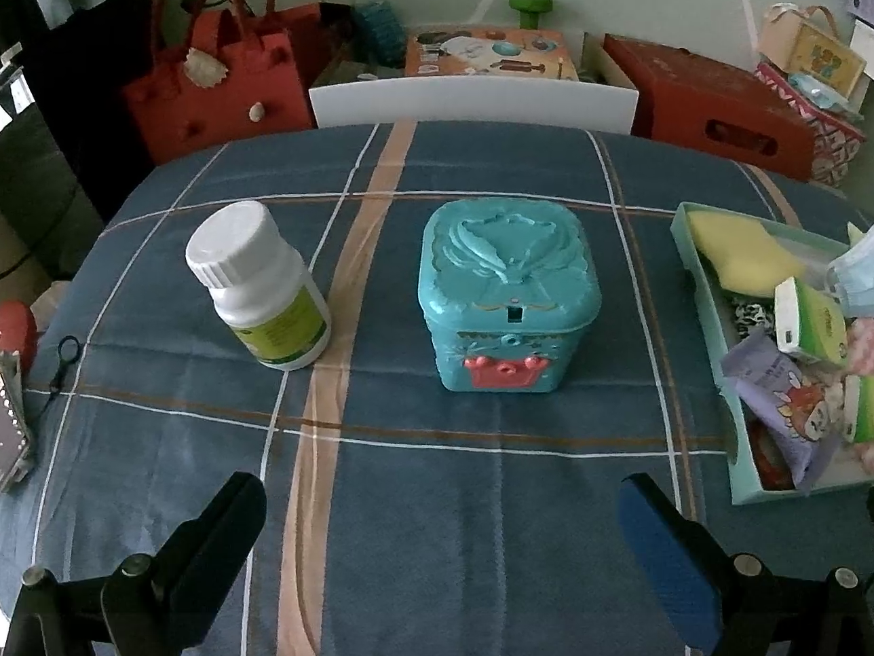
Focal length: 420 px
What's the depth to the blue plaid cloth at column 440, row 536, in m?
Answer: 0.195 m
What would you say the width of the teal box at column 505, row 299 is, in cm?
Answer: 8.0 cm
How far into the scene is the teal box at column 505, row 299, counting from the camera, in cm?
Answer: 16.9 cm
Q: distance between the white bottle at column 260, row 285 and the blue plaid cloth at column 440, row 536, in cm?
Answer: 15.6 cm
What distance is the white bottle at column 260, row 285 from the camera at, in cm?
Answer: 19.6 cm
